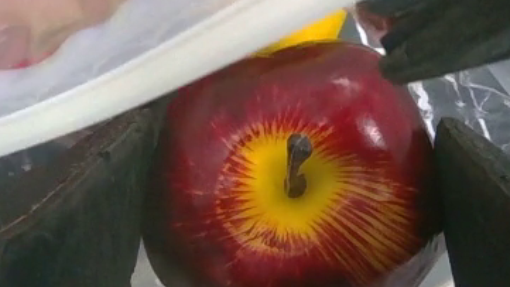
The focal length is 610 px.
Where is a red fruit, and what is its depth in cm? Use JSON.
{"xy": [294, 218], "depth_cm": 12.4}
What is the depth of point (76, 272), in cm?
10.1
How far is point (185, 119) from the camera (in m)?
0.130
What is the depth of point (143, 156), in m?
0.136
